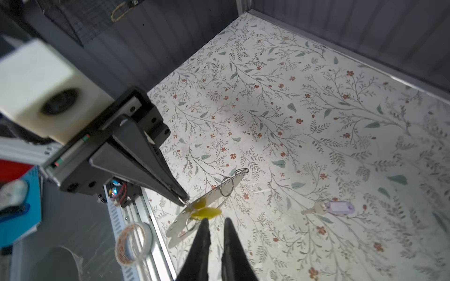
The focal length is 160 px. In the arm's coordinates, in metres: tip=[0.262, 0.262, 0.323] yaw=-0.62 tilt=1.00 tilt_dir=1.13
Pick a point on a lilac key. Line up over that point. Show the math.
Lilac key: pixel (335, 208)
Going straight down, the gripper lands at: (256, 231)
Offset right in the picture ≈ 0.168 m
Offset up in the picture ≈ 0.040 m
Picture right, in the arm's axes = (cos(yaw), sin(yaw)) = (cos(-0.62), sin(-0.62)) = (0.814, -0.581)
Picture up, in the arm's axes = (-sin(yaw), cos(yaw)) = (0.581, 0.814)
Move = offset right × picture right + offset up × picture up = 0.168 × (0.814, -0.581) + 0.040 × (0.581, 0.814) = (0.160, -0.065) m
Target = tip + move = (0.262, 0.262) + (0.160, -0.065) = (0.422, 0.197) m
Distance to move = √(0.160² + (-0.065)²) = 0.173 m
Lined up before the move (within 0.02 m)? 0.173 ≥ 0.02, so no
